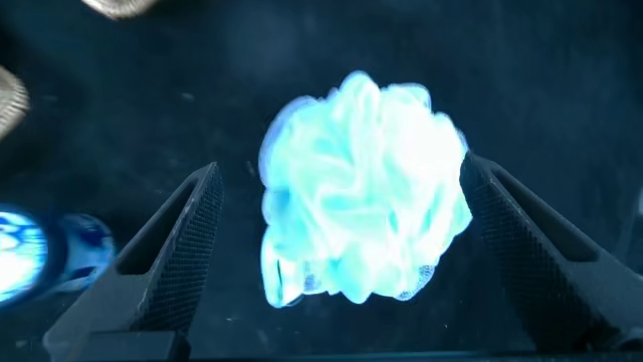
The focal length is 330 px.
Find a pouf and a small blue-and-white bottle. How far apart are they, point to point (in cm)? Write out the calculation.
Pouf: at (363, 201), depth ≈ 15.9 cm
Small blue-and-white bottle: at (41, 250), depth ≈ 14.5 cm
Gap in the image plane ≈ 14.8 cm
Depth gap = 15.9 - 14.5 = 1.4 cm
Straight-line distance = √(gap in the image plane² + depth gap²) = √(14.8² + 1.4²) = 14.9 cm
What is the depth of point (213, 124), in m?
0.249
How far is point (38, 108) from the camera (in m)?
0.225
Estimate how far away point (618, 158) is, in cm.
33.1
